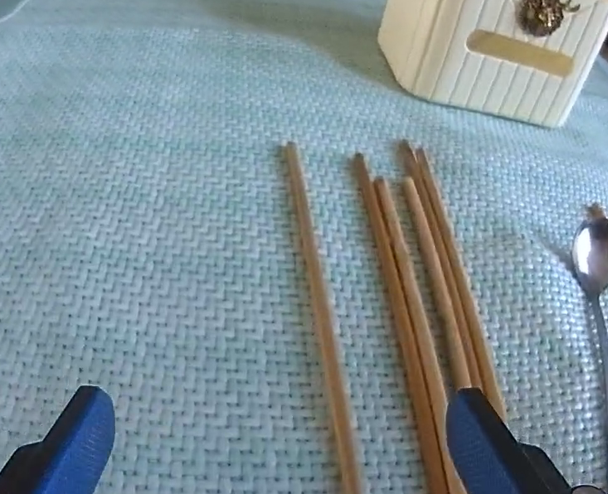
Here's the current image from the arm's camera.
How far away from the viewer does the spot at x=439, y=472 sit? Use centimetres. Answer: Around 16.6 cm.
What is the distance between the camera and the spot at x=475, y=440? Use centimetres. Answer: Around 9.9 cm.
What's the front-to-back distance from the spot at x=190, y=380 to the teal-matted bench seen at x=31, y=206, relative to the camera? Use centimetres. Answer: Around 4.4 cm.
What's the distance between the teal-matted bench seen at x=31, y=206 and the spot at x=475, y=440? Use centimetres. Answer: Around 21.8 cm.
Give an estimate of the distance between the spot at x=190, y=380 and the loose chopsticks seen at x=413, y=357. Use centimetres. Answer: Around 8.8 cm.
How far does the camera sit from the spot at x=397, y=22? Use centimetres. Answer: Around 39.0 cm.
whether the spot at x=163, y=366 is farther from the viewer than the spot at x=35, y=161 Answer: No.
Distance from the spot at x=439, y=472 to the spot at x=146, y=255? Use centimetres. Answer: Around 14.9 cm.
